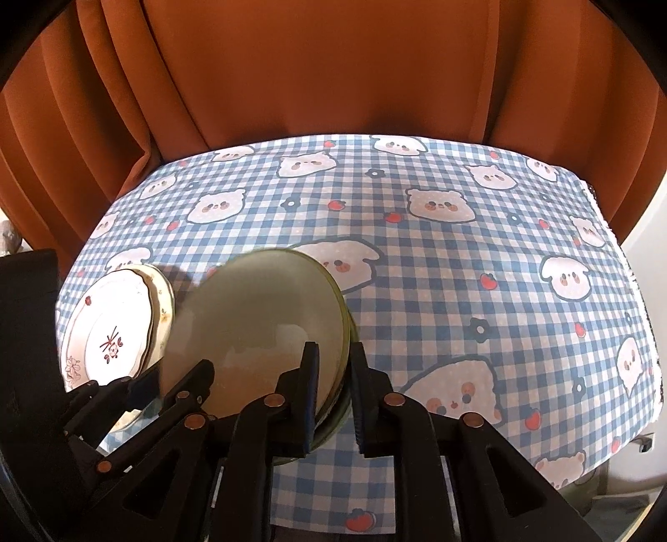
[request] Estimate the camera's range to the surface at x=441, y=447. A rough figure will do.
[reply] 64 mm.
[request] Estimate the camera's range to the surface at x=131, y=292. A rough figure will do.
[reply] 228 mm.
[request] Estimate the camera's range to the surface at x=241, y=268. A rough figure will do.
[reply] 154 mm.
[request] Estimate the camera's range to the surface at x=244, y=181. A rough figure will do.
[reply] 395 mm.
